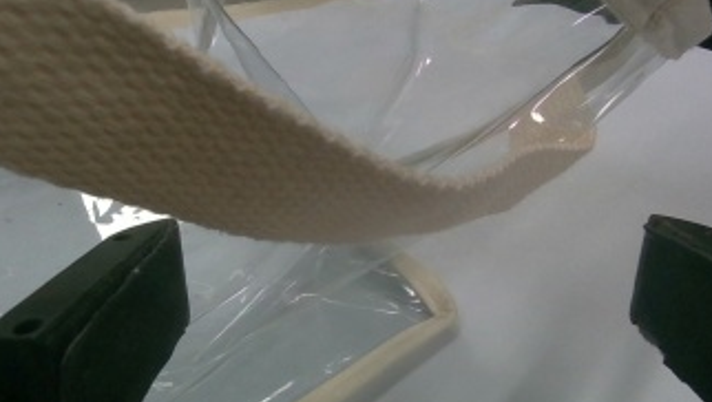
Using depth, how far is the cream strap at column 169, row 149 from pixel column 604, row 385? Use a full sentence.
The segment joining the cream strap at column 169, row 149 and pixel column 604, row 385 has a length of 191 mm.
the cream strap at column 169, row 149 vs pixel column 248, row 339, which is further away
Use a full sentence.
Measured from the camera, the farther of the cream strap at column 169, row 149 and pixel column 248, row 339 is pixel column 248, row 339.
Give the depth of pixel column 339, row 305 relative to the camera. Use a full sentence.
The photo places pixel column 339, row 305 at a depth of 198 mm.
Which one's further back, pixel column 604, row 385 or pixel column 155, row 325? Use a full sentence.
For pixel column 604, row 385 versus pixel column 155, row 325, the deeper object is pixel column 604, row 385.
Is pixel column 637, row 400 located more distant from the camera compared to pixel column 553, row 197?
Nope.
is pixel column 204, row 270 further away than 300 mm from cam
Nope.
